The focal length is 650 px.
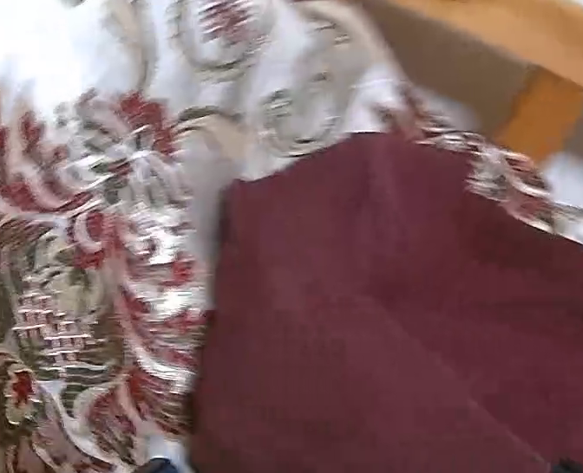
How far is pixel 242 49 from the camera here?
1.181 feet

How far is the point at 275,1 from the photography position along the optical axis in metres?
0.383

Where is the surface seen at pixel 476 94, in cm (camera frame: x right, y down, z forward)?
(13.6, -10.8, 46.4)

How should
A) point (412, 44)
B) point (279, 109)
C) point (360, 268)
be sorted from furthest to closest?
point (412, 44) → point (279, 109) → point (360, 268)

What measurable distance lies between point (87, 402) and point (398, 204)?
0.211m

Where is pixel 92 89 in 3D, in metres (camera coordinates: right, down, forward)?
(-0.093, -0.069, 0.287)

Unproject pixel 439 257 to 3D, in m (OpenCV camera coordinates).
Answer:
(0.083, 0.011, 0.358)

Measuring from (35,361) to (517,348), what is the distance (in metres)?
0.240

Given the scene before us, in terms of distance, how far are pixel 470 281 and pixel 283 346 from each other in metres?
0.133

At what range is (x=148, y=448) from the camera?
24.2 cm

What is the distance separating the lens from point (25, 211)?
23.9 cm

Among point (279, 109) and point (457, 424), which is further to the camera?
point (279, 109)

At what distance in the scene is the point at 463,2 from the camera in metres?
0.416

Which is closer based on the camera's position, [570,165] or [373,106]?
[373,106]

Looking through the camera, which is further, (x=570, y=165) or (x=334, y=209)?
(x=570, y=165)

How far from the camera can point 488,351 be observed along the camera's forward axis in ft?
1.053

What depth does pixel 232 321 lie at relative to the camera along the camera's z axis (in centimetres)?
27.5

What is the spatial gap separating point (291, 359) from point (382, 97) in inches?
8.38

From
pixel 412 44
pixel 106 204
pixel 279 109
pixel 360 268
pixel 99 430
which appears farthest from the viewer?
pixel 412 44

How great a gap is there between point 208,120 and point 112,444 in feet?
0.578

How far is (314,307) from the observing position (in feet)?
0.954

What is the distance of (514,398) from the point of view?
30.5cm

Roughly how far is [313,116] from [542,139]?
19.3cm
